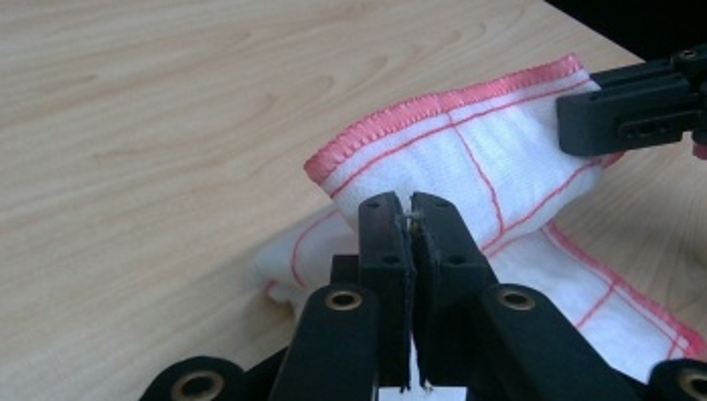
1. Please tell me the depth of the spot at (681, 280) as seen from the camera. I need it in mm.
221
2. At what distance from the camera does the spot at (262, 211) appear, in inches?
8.0
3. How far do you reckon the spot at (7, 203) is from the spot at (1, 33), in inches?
5.1
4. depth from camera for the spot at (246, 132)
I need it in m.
0.234
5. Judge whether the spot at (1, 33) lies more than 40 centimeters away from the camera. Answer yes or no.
no
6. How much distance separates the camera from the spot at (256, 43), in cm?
29.0
